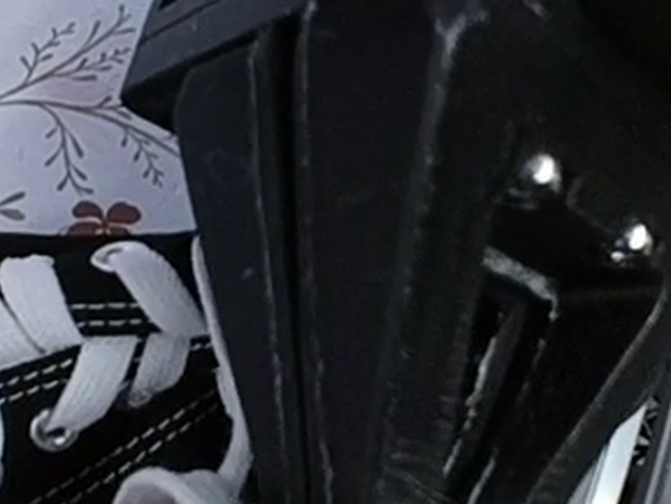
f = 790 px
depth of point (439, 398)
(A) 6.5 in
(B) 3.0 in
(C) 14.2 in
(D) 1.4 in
B
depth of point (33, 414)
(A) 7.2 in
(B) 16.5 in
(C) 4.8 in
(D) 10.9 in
C
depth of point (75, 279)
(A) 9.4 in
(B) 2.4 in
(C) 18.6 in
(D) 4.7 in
D
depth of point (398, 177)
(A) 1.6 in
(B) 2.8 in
B
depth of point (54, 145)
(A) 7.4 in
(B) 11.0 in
A
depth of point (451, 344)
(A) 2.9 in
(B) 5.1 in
A
